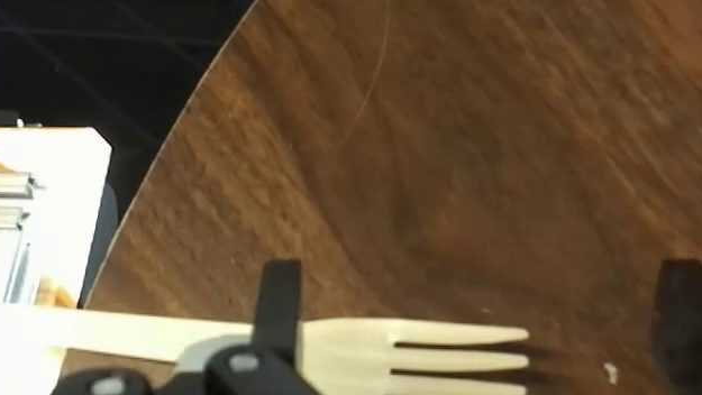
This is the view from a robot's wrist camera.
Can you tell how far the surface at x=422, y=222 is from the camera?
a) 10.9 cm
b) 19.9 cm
b) 19.9 cm
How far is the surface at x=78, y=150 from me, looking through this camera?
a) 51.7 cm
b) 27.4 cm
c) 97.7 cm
a) 51.7 cm
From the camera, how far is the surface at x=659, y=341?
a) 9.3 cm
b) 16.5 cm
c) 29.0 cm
b) 16.5 cm
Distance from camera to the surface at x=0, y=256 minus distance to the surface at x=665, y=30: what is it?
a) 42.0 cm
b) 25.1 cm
b) 25.1 cm
